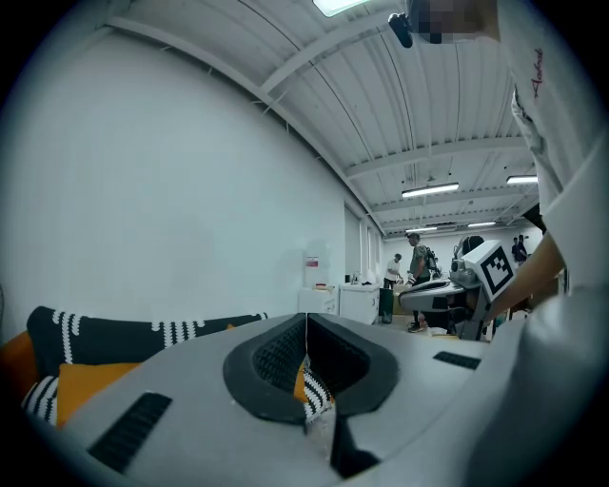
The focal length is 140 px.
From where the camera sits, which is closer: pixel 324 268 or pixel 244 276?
pixel 244 276

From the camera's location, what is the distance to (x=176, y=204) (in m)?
0.683

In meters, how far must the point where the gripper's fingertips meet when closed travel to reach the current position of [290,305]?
1.392

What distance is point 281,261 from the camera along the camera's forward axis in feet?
4.381

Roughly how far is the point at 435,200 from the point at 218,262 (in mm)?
4712

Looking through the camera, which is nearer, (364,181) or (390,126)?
(390,126)

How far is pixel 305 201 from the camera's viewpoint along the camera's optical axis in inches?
69.88

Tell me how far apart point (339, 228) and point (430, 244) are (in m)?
4.436

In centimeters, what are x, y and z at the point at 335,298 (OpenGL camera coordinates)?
(30.8, -59.7, -142.4)

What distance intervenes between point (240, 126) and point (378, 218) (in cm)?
475.2

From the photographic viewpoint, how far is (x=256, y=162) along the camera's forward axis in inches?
47.34

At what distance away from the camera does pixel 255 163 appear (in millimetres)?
1196

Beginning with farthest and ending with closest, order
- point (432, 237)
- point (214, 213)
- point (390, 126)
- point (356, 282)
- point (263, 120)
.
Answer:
point (432, 237) → point (356, 282) → point (390, 126) → point (263, 120) → point (214, 213)

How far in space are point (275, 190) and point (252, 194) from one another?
287 millimetres

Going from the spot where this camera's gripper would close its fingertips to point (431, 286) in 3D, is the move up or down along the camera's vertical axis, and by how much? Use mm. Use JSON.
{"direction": "down", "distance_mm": 30}

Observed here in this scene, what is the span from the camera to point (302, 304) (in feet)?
4.491

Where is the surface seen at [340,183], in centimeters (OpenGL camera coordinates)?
(70.8, 120.3, -280.7)

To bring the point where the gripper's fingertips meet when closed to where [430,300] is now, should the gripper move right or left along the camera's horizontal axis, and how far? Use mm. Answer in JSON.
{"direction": "right", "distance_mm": 183}

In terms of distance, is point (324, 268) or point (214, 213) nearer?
point (214, 213)

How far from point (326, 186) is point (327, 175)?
0.266 m

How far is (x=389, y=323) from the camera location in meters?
2.407

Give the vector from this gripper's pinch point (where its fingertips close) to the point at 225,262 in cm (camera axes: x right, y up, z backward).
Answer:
(-56.5, -9.3, -81.2)

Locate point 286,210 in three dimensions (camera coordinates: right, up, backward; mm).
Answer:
(-199, 320, -1476)

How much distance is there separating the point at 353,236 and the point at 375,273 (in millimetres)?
1906

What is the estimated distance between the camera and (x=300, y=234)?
63.32 inches

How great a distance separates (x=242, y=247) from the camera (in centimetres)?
103.6

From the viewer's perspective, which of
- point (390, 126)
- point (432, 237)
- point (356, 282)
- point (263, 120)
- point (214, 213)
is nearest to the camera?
point (214, 213)
